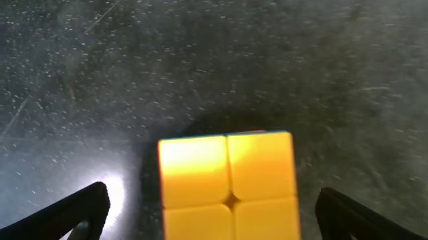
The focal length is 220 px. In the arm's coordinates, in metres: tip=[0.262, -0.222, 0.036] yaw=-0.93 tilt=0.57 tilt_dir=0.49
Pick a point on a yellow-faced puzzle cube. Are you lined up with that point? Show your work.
Yellow-faced puzzle cube: pixel (227, 180)
Where the gripper would land: (213, 189)
Error right in the image ≈ 0.003 m
Error up in the image ≈ 0.006 m
Image right, in the arm's axes = (cos(yaw), sin(yaw)) = (cos(-0.93), sin(-0.93)) = (0.598, -0.802)
Image up, in the arm's axes = (-sin(yaw), cos(yaw)) = (0.802, 0.598)
Move = error right × image right + error up × image up = 0.003 × (0.598, -0.802) + 0.006 × (0.802, 0.598) = (0.007, 0.001) m
Target = tip + move = (0.262, -0.222) + (0.007, 0.001) = (0.269, -0.221) m
Length of the move = √(0.007² + 0.001²) = 0.007 m
Lined up (within 0.02 m)? 0.007 < 0.02, so yes
